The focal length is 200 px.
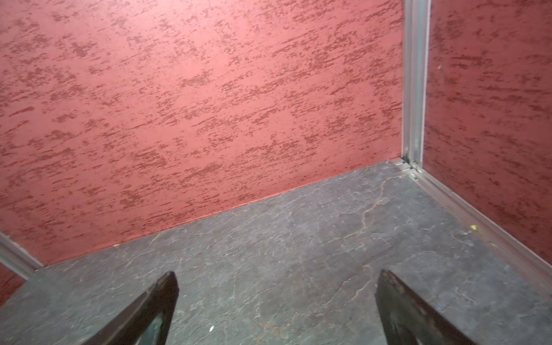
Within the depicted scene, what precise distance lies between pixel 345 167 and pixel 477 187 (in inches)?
10.35

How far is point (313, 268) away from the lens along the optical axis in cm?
36.5

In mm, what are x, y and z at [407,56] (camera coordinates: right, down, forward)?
(283, -234, 435)

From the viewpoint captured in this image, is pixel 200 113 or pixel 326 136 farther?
pixel 326 136

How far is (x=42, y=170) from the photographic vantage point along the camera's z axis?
50.6 centimetres

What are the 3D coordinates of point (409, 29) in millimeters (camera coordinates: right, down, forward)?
(271, -272, 409)

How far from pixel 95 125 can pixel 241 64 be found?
1.178ft

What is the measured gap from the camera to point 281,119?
48.5 cm

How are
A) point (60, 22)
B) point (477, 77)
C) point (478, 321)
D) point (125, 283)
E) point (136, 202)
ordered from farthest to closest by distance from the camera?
point (136, 202) > point (125, 283) > point (60, 22) > point (477, 77) > point (478, 321)

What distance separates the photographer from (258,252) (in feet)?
1.41

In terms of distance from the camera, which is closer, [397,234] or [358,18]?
[397,234]

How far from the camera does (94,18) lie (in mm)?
363

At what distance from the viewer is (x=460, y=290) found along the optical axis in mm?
279

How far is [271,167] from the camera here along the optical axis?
54.6 cm

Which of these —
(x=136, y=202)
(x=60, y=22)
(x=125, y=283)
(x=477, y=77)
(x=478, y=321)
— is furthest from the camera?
(x=136, y=202)

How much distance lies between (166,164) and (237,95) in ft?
0.82

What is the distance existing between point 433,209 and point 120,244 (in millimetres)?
803

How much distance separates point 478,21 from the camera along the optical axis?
0.31 meters

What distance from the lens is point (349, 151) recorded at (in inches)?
21.41

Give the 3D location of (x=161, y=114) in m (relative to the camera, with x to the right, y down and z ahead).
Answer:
(-0.261, -0.124, 0.457)

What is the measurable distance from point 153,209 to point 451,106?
757mm

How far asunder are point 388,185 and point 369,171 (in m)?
0.07

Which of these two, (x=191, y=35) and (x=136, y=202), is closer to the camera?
(x=191, y=35)
